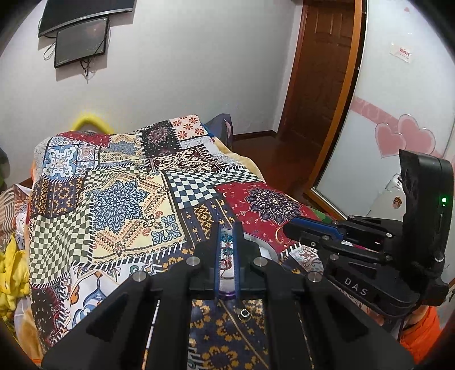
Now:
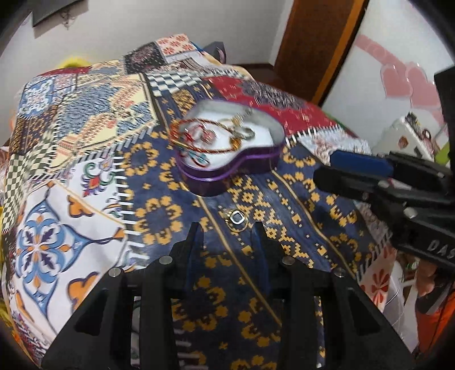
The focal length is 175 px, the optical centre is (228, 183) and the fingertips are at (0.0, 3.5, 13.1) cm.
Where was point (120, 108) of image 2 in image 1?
[151, 216]
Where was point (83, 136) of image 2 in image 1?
[122, 239]
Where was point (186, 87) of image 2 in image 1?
[204, 201]
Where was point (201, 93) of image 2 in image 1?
[217, 210]
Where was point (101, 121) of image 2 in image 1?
[137, 228]
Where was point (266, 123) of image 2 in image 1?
[266, 247]
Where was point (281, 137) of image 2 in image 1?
[277, 256]
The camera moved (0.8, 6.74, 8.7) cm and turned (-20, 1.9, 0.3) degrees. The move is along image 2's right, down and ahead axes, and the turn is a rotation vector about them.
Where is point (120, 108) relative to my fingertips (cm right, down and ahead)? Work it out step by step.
Match in image 1: (151, 216)
Lens distortion: too large to triangulate
Depth by eye ≈ 19.9 cm
Right of the camera ≈ -15.5 cm
Down from the camera ≈ -10.8 cm
Offset = (right, down, depth) − fingertips = (-15.5, -10.8, 19.9) − (0.0, 3.5, 13.1) = (-15.5, -14.3, 6.8) cm
Is that point where the fingertips would close? no
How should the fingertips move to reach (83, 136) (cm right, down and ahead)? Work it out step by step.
Match in image 1: (122, 239)
Lens distortion: too large to triangulate
Depth by eye ≈ 16.7 cm
Right of the camera ≈ -19.4 cm
Down from the camera ≈ -6.2 cm
Offset = (right, down, depth) − fingertips = (-19.4, -6.2, 16.7) − (0.0, 3.5, 13.1) = (-19.4, -9.7, 3.6) cm
Is that point where the fingertips would close? no
